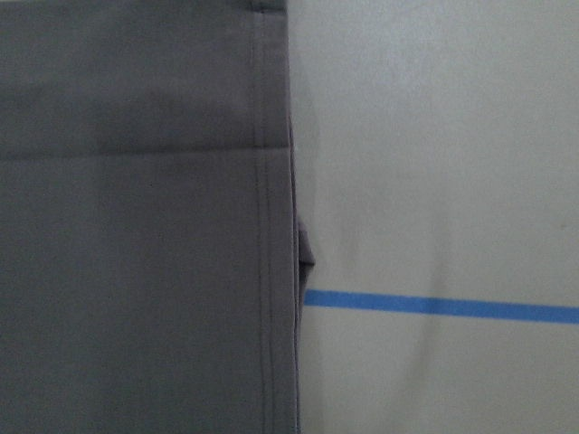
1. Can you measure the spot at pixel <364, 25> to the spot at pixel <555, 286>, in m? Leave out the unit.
0.190
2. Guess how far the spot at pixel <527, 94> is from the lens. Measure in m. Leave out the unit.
0.247
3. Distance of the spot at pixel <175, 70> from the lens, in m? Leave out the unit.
0.250
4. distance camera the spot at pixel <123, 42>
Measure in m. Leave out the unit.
0.252
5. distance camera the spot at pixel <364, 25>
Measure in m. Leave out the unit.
0.251
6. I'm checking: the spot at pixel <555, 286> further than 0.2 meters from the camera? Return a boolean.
True
